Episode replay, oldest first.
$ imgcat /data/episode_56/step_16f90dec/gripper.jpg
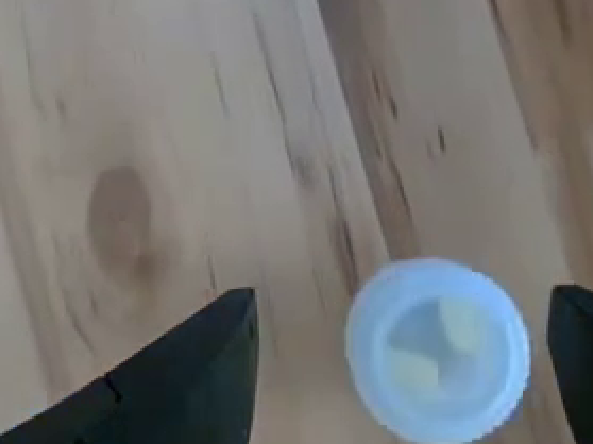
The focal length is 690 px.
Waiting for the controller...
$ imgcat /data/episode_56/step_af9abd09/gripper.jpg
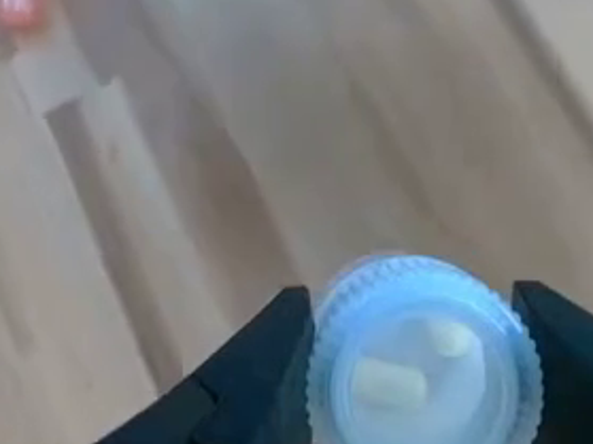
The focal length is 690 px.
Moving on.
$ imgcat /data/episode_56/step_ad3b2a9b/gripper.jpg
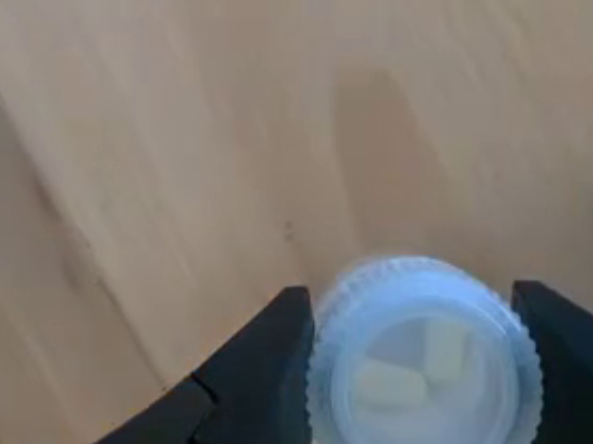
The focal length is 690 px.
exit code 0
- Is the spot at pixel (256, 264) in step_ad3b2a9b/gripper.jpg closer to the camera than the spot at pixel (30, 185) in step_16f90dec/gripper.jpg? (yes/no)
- yes
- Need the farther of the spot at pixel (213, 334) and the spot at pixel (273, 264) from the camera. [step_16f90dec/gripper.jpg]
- the spot at pixel (273, 264)
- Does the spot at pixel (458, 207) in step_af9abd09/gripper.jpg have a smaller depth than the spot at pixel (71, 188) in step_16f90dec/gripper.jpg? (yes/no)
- no
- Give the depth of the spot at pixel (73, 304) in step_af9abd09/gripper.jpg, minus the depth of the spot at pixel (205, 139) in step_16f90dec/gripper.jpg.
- 170 mm
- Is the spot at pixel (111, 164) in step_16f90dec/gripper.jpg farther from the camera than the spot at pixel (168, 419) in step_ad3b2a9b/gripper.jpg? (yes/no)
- yes
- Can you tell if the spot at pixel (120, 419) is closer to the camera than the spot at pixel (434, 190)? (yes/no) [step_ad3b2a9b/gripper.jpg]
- no
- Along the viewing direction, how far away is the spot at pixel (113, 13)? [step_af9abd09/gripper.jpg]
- 380 mm
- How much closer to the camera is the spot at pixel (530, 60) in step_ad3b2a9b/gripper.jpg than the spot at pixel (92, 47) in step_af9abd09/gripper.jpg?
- 228 mm
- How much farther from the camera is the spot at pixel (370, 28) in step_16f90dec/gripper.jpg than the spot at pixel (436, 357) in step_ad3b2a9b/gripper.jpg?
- 91 mm
